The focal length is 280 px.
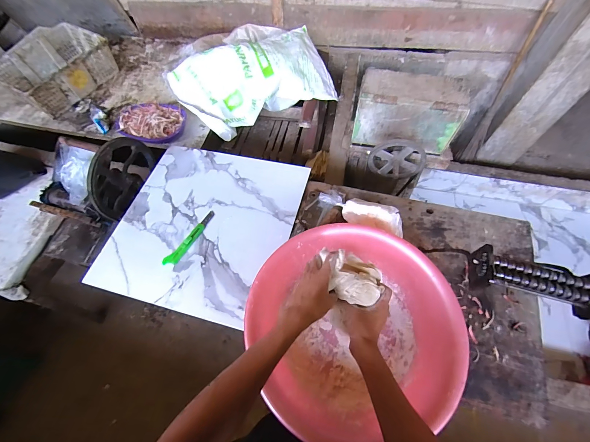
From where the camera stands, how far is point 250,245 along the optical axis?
0.742 meters

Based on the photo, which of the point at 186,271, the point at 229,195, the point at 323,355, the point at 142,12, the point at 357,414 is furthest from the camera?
the point at 142,12

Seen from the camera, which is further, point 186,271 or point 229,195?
point 229,195

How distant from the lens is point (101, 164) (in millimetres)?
815

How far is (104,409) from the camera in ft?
4.335

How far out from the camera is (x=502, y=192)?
171.9 cm

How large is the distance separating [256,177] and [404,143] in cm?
52.8

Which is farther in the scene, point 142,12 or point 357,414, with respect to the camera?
point 142,12

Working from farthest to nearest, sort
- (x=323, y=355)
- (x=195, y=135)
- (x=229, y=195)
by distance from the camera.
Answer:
1. (x=195, y=135)
2. (x=229, y=195)
3. (x=323, y=355)

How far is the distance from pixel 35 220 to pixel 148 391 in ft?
3.076

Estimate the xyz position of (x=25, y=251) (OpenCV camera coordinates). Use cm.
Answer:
(-101.7, 11.4, 105.6)

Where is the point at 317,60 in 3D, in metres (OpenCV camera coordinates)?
(0.103, -0.749, 1.303)

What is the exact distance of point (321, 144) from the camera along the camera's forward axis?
58.31 inches

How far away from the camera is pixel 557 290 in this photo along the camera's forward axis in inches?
17.15

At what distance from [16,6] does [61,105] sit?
1127mm

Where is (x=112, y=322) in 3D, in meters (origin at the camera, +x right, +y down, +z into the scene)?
(-0.986, 0.551, 1.514)

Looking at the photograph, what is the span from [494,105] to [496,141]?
0.735 feet

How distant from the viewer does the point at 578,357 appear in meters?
1.365

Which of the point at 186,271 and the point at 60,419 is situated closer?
the point at 186,271

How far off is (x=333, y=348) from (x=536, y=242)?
1.722 metres

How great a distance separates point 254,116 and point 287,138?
26.7 centimetres

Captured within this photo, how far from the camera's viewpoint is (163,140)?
4.018ft

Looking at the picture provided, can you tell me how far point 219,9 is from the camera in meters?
1.523
